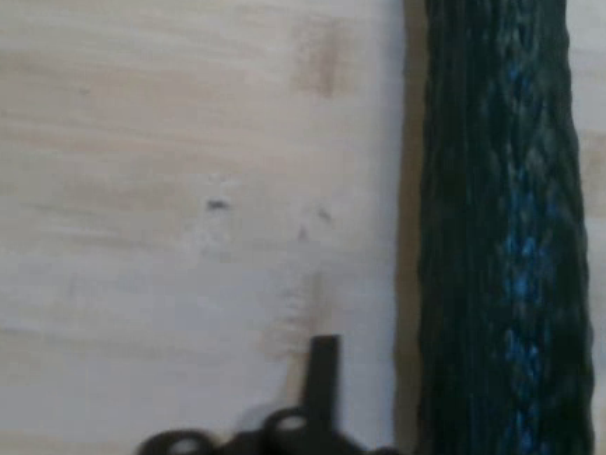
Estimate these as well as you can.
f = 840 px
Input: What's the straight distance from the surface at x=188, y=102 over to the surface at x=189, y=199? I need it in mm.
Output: My estimate is 27 millimeters.
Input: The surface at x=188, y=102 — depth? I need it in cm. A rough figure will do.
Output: I'd estimate 23 centimeters.
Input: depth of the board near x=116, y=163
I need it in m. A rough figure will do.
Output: Maybe 0.22 meters.
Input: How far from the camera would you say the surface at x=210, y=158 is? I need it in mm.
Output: The surface at x=210, y=158 sits about 225 millimeters away.
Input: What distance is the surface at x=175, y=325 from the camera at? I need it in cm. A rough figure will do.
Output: The surface at x=175, y=325 sits about 21 centimeters away.
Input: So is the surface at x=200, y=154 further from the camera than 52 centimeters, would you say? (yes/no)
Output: no
